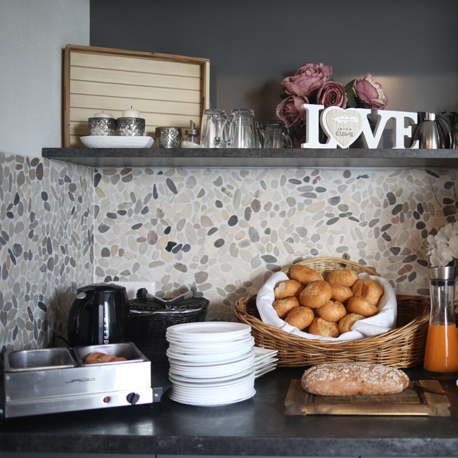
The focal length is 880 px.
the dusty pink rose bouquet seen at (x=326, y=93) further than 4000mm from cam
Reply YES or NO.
NO
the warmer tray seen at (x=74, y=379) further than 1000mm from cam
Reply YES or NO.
YES
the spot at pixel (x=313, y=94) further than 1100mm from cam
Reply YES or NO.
YES
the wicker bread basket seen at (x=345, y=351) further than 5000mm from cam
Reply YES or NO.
NO
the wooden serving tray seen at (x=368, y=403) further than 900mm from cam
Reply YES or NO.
YES
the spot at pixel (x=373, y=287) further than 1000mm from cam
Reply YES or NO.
YES
